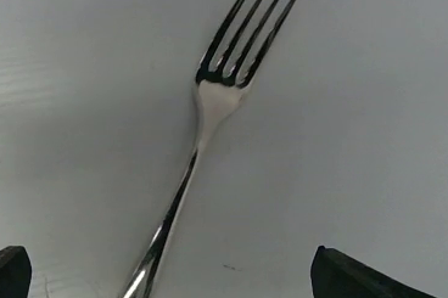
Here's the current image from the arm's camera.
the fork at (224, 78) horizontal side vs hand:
right
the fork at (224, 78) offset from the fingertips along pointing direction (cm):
10
